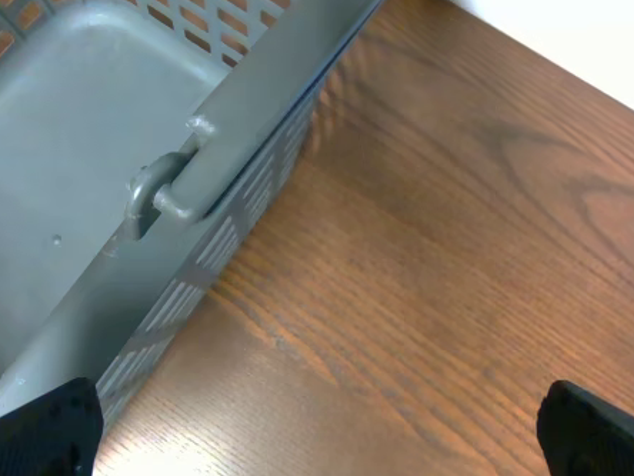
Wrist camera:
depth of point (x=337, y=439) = 35.1 cm
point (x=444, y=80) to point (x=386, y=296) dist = 20.3 cm
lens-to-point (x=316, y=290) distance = 37.3 cm
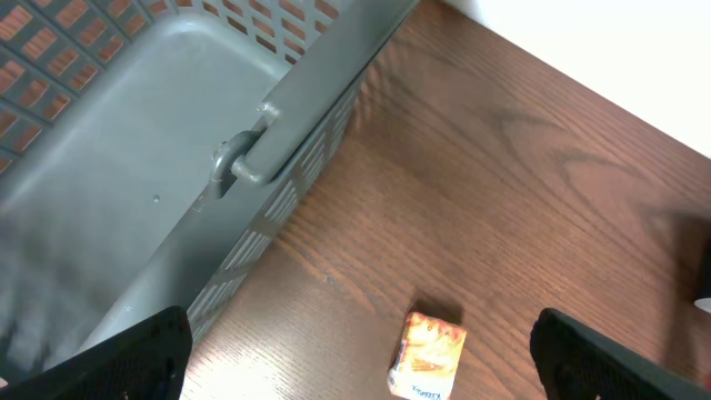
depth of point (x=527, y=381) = 35.7 cm
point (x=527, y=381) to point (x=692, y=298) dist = 20.6 cm
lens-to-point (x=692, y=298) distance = 38.3 cm
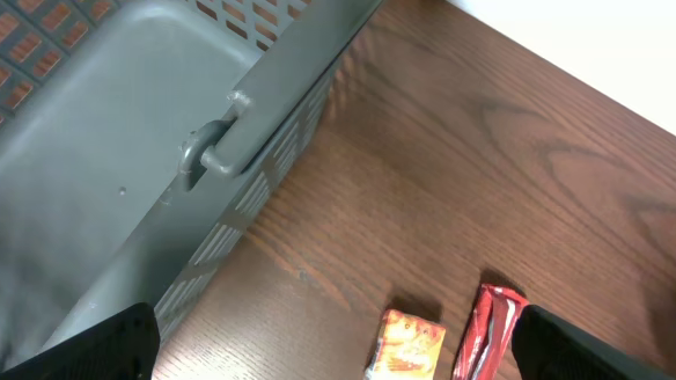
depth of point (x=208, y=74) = 39.1 cm
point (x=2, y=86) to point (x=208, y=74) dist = 17.4 cm
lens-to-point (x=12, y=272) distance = 33.6 cm
